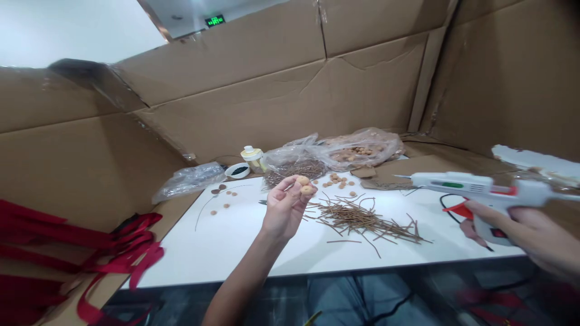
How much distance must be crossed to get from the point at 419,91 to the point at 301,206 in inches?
28.93

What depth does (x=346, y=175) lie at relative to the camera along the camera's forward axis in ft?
1.695

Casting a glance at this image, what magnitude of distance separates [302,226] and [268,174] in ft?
0.902

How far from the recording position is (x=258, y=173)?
2.238ft

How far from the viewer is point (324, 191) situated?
477 millimetres

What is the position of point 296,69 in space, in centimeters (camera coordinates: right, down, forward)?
(0.4, -41.5, 49.8)

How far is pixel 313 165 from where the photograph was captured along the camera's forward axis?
559 millimetres

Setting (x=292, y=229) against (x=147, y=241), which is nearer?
(x=292, y=229)

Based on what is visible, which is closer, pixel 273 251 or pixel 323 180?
pixel 273 251

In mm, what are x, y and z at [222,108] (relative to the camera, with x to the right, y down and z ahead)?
(-330, -318, 667)

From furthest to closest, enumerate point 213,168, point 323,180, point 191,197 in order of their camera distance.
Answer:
point 213,168 → point 191,197 → point 323,180

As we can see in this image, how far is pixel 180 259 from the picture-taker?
14.86 inches

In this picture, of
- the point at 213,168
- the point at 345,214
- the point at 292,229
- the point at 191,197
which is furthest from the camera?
the point at 213,168

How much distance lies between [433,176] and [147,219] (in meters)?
0.840

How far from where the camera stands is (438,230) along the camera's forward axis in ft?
0.989

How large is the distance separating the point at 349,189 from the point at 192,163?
2.541ft

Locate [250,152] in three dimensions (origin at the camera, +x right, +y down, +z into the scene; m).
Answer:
(-0.186, -0.048, 0.604)

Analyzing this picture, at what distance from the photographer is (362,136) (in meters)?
0.506

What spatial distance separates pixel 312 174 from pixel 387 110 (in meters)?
0.498

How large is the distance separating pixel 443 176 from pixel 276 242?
0.870ft

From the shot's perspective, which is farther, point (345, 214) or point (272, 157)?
point (272, 157)

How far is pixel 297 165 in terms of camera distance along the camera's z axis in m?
0.537

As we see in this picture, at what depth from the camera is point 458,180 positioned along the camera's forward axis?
0.194 m
